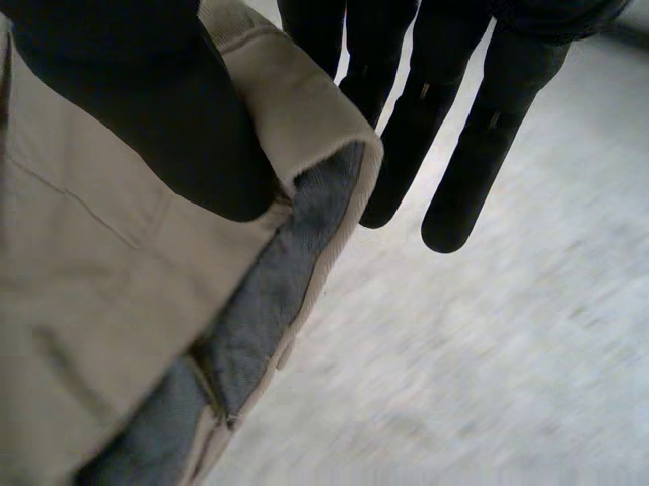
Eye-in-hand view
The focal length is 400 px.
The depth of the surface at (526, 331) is twenty-two inches.
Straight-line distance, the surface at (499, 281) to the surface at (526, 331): three inches.
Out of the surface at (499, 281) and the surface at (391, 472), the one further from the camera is the surface at (499, 281).
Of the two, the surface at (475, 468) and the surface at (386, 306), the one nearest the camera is the surface at (475, 468).
